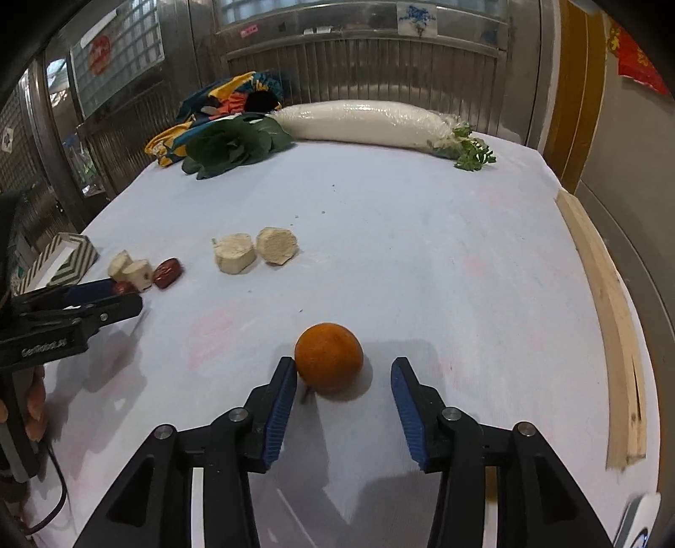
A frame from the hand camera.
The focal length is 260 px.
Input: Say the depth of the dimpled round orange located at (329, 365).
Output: Roughly 10.9 cm
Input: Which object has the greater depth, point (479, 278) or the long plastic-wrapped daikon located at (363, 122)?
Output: The long plastic-wrapped daikon located at (363, 122)
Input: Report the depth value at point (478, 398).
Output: Roughly 11.6 cm
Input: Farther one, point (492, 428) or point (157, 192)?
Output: Point (157, 192)
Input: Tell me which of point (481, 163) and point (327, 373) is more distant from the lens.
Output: Point (481, 163)
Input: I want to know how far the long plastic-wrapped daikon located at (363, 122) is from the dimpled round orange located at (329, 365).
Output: Roughly 33.4 cm
